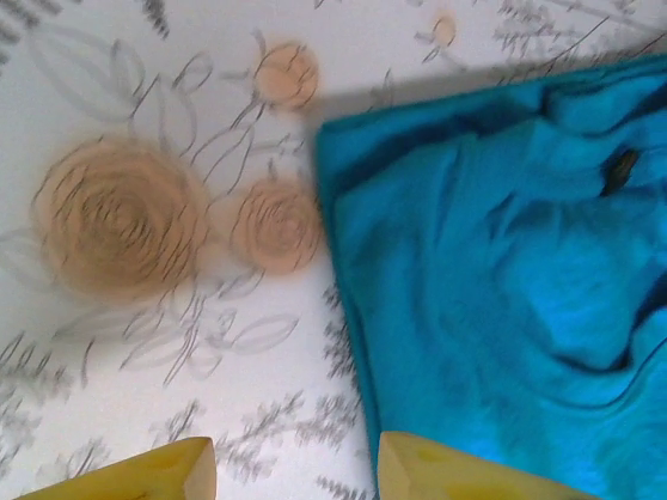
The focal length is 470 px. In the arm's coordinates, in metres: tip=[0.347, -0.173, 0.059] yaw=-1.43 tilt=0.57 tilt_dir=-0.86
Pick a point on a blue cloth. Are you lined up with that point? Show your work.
Blue cloth: at (503, 287)
Going straight down, the gripper lands at: (223, 390)
Error right in the picture ≈ 0.093 m
Error up in the picture ≈ 0.023 m
Picture right, in the arm's axes = (cos(yaw), sin(yaw)) = (cos(-1.43), sin(-1.43)) = (0.140, -0.990)
Picture up, in the arm's axes = (-sin(yaw), cos(yaw)) = (0.990, 0.140)
Move = error right * picture right + error up * picture up = 0.093 * (0.140, -0.990) + 0.023 * (0.990, 0.140) = (0.036, -0.089) m
New position = tip + move = (0.347, -0.173) + (0.036, -0.089) = (0.383, -0.262) m
Length of the move = sqrt(0.036^2 + (-0.089)^2) = 0.096 m
Lined up (within 0.02 m)? 0.096 >= 0.02, so no
